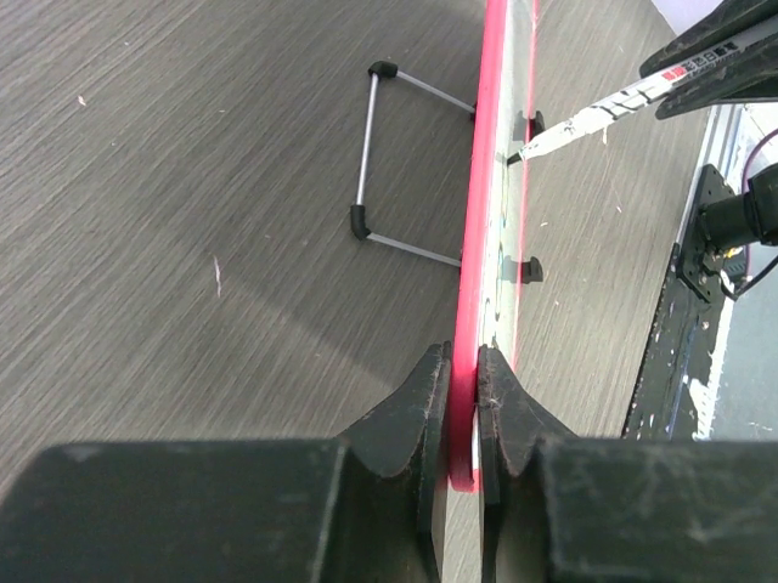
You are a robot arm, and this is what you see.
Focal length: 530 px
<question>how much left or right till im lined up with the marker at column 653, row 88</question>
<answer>73mm right</answer>
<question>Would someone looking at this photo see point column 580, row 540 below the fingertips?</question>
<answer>Yes</answer>
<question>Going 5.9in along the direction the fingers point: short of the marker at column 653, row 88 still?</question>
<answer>No</answer>
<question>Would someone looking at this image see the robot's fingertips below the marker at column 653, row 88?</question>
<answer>Yes</answer>
